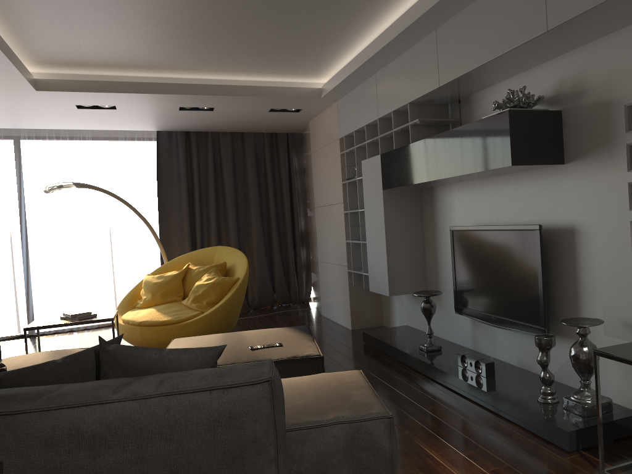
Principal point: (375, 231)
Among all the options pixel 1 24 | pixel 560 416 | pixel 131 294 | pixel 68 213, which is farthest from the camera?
pixel 68 213

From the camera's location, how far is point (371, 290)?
5.29 meters

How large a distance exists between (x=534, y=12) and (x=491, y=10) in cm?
41

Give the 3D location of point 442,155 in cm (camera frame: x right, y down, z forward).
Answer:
(47, -53, 382)

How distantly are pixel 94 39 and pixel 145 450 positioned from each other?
3.48 m

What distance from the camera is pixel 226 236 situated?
756 cm

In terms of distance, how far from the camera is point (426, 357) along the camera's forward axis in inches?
166

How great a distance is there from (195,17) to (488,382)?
3185 mm

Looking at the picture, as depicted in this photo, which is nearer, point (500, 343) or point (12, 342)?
point (500, 343)

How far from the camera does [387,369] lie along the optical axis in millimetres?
4327

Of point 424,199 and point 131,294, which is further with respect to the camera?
point 131,294

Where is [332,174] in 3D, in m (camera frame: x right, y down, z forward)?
(-0.49, -0.65, 6.20)

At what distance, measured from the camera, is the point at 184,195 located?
23.6 feet

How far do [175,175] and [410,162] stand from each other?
4.14 metres

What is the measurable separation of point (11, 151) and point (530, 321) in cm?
652

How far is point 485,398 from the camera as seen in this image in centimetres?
332

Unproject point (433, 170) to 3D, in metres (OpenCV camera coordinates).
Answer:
(0.42, -0.45, 3.96)

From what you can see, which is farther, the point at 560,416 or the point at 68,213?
the point at 68,213

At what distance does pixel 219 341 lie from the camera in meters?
3.66

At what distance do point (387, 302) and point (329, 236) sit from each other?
112 centimetres

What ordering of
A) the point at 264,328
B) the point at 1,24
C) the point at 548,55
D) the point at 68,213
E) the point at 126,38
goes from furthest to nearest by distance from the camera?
the point at 68,213, the point at 264,328, the point at 126,38, the point at 1,24, the point at 548,55

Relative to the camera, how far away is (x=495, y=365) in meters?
3.86

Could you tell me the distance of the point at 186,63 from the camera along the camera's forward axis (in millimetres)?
4851
